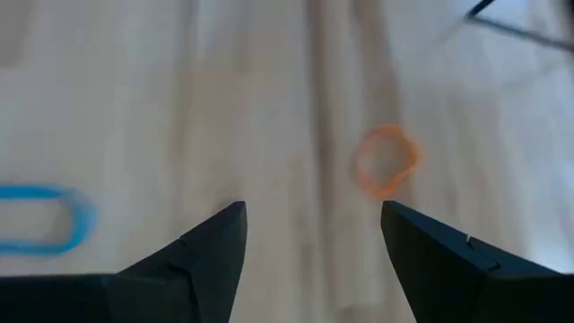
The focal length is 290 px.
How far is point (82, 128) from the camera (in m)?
0.168
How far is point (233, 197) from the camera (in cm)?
18.8
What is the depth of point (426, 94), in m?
0.274
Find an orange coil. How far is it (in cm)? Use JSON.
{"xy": [379, 192], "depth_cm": 22.7}
